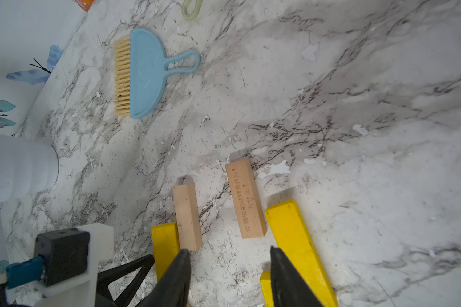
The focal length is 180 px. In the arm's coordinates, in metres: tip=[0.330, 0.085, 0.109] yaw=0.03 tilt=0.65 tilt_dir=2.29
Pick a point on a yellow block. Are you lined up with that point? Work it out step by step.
Yellow block: pixel (285, 220)
Going straight down, the gripper lands at: (266, 215)
Gap right in the picture ~ 0.018 m
Gap up in the picture ~ -0.002 m
Picture right, in the arm's axes = (cos(yaw), sin(yaw)) = (cos(0.03), sin(0.03)) = (1.000, 0.030)
Picture up, in the arm's axes = (-sin(yaw), cos(yaw)) = (-0.030, 1.000)
Move = gap right * picture right + gap up * picture up = 0.018 * (1.000, 0.030) + (-0.002) * (-0.030, 1.000) = (0.018, -0.001) m
Goal = tip + move = (0.330, 0.085) + (0.018, -0.001) = (0.348, 0.084) m
Distance to move = sqrt(0.018**2 + (-0.001)**2) = 0.018 m
Lined up (within 0.02 m)? 0.018 < 0.02, so yes
